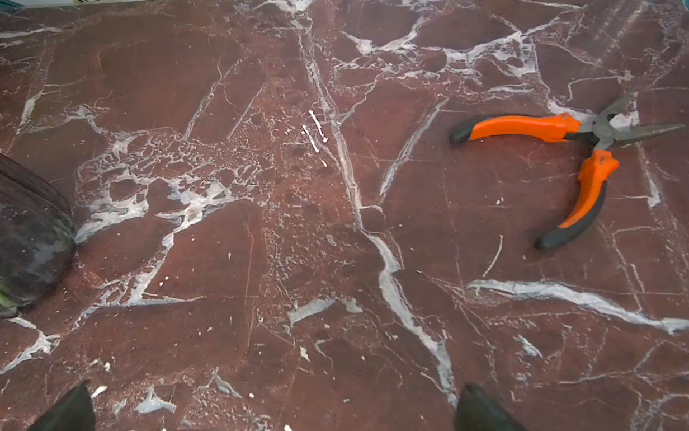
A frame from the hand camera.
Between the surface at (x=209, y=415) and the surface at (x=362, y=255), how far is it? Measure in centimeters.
Somewhere around 14.0cm.
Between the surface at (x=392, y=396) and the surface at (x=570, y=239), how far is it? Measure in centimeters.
Somewhere around 15.3cm.
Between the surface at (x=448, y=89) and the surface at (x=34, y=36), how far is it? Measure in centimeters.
Somewhere around 45.9cm.
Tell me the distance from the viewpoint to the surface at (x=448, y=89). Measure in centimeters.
Somewhere near 35.9cm.
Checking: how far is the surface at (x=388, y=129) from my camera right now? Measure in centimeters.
33.5cm or so.
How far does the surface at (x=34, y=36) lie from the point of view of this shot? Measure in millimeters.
It's 368mm away.
